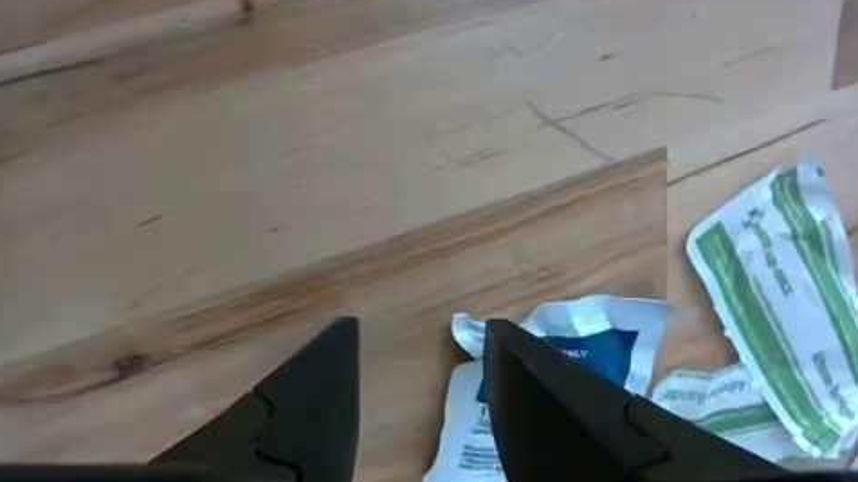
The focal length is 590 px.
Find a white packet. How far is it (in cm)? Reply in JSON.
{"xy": [770, 257], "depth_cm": 12.2}
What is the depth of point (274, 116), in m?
0.087
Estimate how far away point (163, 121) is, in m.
0.083
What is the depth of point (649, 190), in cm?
10.9
